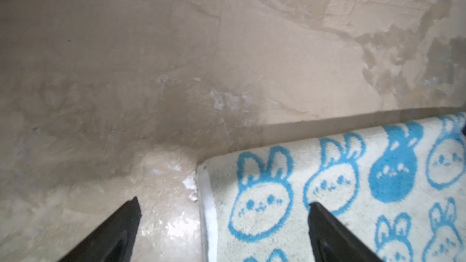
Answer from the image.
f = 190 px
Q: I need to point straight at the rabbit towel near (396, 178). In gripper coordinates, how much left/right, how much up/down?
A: 14.5 cm right, 3.1 cm down
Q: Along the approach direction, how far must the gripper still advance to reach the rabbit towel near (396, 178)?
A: Roughly 4.9 cm
